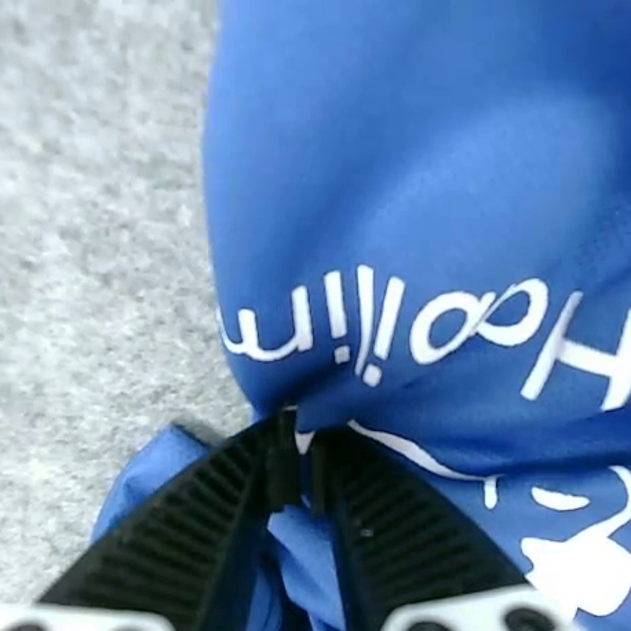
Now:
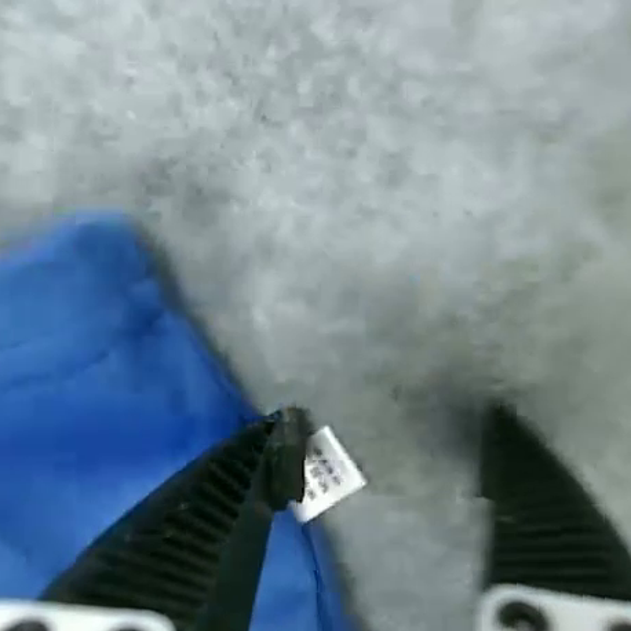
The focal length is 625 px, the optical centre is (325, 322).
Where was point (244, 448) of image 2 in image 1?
on the gripper
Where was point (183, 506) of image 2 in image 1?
on the gripper
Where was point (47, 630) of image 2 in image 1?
on the gripper
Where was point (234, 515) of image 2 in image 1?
on the gripper
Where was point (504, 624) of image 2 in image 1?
on the gripper
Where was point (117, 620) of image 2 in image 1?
on the gripper
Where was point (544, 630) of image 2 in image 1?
on the gripper
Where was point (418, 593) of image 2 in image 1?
out of view
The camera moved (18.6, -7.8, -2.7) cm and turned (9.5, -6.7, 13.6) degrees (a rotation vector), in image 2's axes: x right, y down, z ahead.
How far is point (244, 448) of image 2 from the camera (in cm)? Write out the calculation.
Same point in image 1: it moves with the camera, so can't triangulate
Depth by eye ~ 11.2 cm
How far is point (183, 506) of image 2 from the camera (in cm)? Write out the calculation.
Same point in image 1: it moves with the camera, so can't triangulate
Depth by eye ~ 9.8 cm
